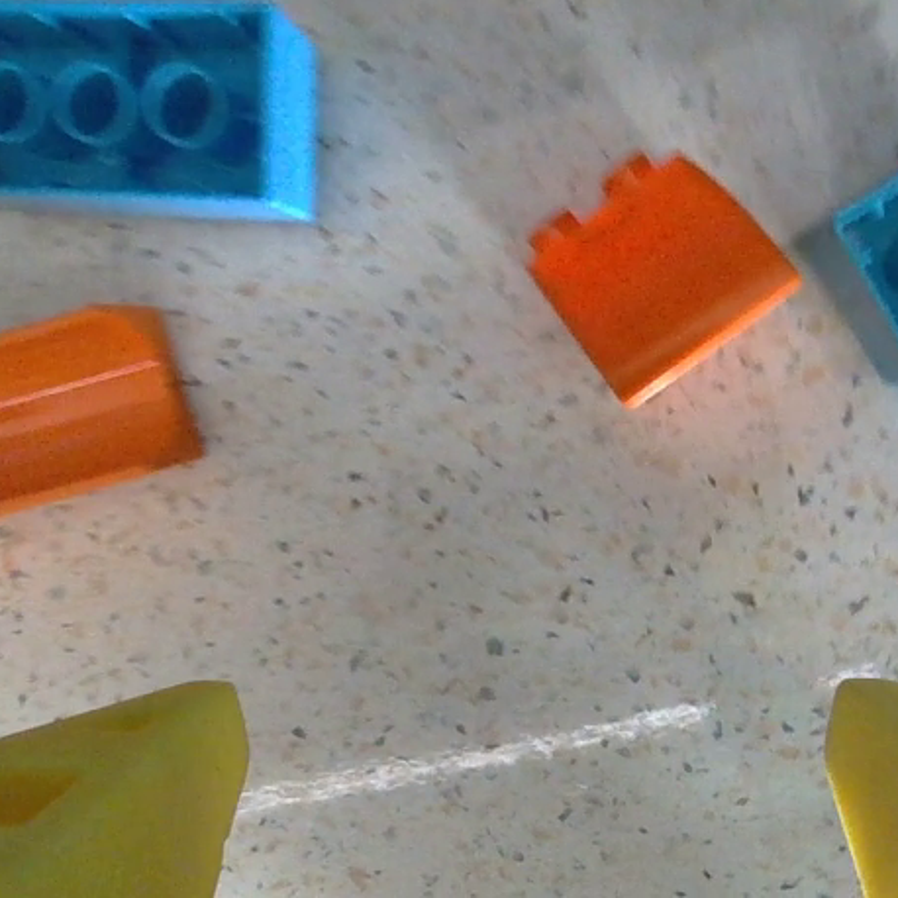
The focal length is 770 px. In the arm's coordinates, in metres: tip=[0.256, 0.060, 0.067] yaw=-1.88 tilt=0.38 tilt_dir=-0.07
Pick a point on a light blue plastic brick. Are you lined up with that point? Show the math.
Light blue plastic brick: pixel (130, 108)
Where the gripper would land: (560, 583)
Error right in the picture ≈ -0.068 m
Error up in the picture ≈ 0.086 m
Picture right, in the arm's axes = (cos(yaw), sin(yaw)) = (cos(-1.88), sin(-1.88)) = (-0.304, -0.953)
Picture up, in the arm's axes = (-sin(yaw), cos(yaw)) = (0.953, -0.304)
Move = error right * picture right + error up * picture up = -0.068 * (-0.304, -0.953) + 0.086 * (0.953, -0.304) = (0.103, 0.039) m
Goal = tip + move = (0.256, 0.060) + (0.103, 0.039) = (0.359, 0.099) m
Length of the move = sqrt(0.103^2 + 0.039^2) = 0.110 m
Lined up (within 0.02 m)? 0.110 >= 0.02, so no
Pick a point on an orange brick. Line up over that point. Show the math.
Orange brick: pixel (669, 269)
Where the gripper would land: (560, 583)
Error right in the picture ≈ 0.018 m
Error up in the picture ≈ 0.057 m
Picture right, in the arm's axes = (cos(yaw), sin(yaw)) = (cos(-1.88), sin(-1.88)) = (-0.304, -0.953)
Picture up, in the arm's axes = (-sin(yaw), cos(yaw)) = (0.953, -0.304)
Move = error right * picture right + error up * picture up = 0.018 * (-0.304, -0.953) + 0.057 * (0.953, -0.304) = (0.049, -0.034) m
Goal = tip + move = (0.256, 0.060) + (0.049, -0.034) = (0.305, 0.026) m
Length of the move = sqrt(0.049^2 + (-0.034)^2) = 0.060 m
Lined up to begin with (within 0.02 m)? 0.060 >= 0.02, so no
